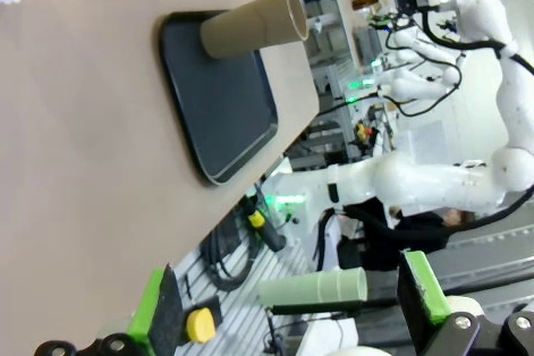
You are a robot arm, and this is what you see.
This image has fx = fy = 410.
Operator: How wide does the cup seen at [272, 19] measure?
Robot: approximately 7.0 centimeters
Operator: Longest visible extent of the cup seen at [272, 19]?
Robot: approximately 17.1 centimeters
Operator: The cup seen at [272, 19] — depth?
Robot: approximately 59.4 centimeters
